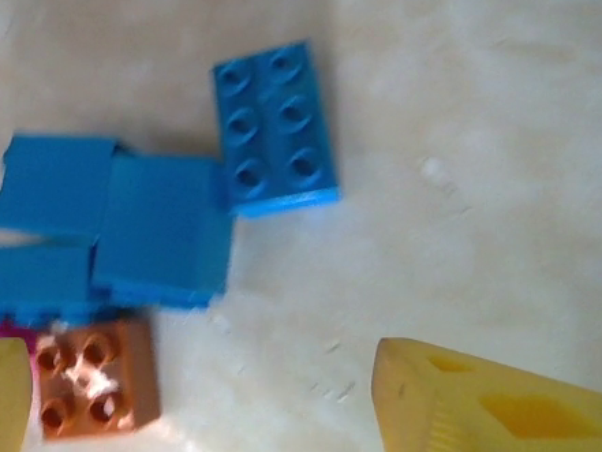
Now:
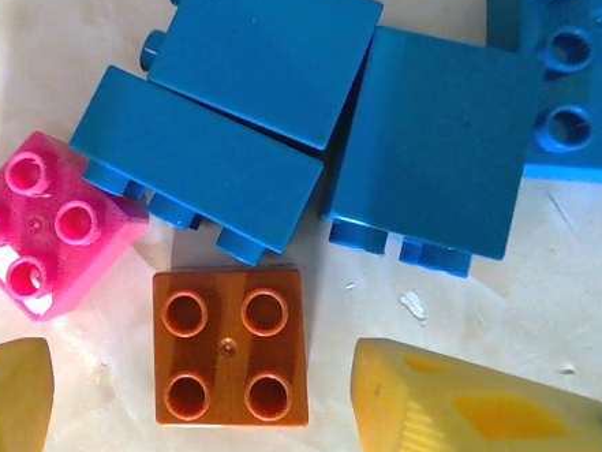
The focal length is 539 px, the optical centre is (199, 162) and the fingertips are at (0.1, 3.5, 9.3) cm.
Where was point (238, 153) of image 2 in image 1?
[49, 256]
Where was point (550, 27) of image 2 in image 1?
[234, 115]
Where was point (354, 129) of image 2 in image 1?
[108, 221]
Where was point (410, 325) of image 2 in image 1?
[221, 340]
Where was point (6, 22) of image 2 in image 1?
out of view
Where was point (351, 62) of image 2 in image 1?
[101, 181]
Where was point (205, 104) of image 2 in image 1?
[28, 232]
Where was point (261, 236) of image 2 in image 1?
[69, 302]
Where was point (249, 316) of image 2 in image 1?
[87, 356]
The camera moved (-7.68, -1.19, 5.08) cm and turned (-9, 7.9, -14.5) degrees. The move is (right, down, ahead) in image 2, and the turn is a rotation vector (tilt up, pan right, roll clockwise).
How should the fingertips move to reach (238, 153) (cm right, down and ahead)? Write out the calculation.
Match in image 1: (49, 256)
Lens distortion: small
Without the rotation = (49, 256) rotated by (9, -7.9, 14.5) degrees = (-41, 122)
Disparity in x = -41 - 238 = -279 px
Pixels from centre = -41 - 199 = -240 px
Depth = (focal length * move right - pixels from centre * move ahead) / disparity = (539 * (-7.68) - (-240) * 5.08) / (-279) = (-4139.52 - (-1219.2)) / (-279) = -2920.32 / (-279) = 10.5 cm
Right of the camera = (x - centre x) * depth / focal length = (238 - 199) * 10.5 / 539 = 0.8 cm
Down from the camera = (y - centre y) * depth / focal length = (153 - 162) * 10.5 / 539 = -0.2 cm
From the fingertips = (right, down, depth) - fingertips = (0.8, -0.2, 10.5) - (0.1, 3.5, 9.3) = (0.7, -3.7, 1.2) cm
Between the fingers? no
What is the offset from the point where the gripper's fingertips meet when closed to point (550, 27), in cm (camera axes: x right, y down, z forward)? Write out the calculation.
Match in image 1: (234, 115)
Lens distortion: small
Without the rotation = (234, 115) rotated by (9, -7.9, 14.5) degrees = (182, 30)
Disparity in x = 182 - 550 = -368 px
Pixels from centre = 182 - 199 = -17 px
Depth = (focal length * move right - pixels from centre * move ahead) / disparity = (539 * (-7.68) - (-17) * 5.08) / (-368) = (-4139.52 - (-86.36)) / (-368) = -4053.16 / (-368) = 11.0 cm
Right of the camera = (x - centre x) * depth / focal length = (550 - 199) * 11.0 / 539 = 7.2 cm
Down from the camera = (y - centre y) * depth / focal length = (27 - 162) * 11.0 / 539 = -2.8 cm
From the fingertips = (right, down, depth) - fingertips = (7.2, -2.8, 11.0) - (0.1, 3.5, 9.3) = (7.1, -6.3, 1.7) cm
Between the fingers? no
